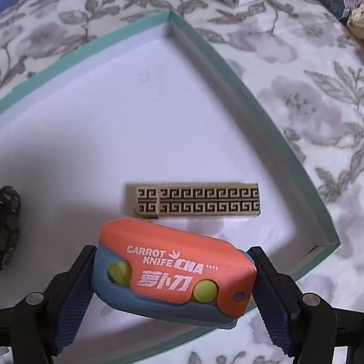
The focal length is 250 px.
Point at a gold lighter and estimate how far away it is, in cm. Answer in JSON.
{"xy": [198, 201], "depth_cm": 15.3}
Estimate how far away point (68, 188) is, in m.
0.18
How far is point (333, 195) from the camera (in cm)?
16.1
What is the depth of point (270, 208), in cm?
16.3
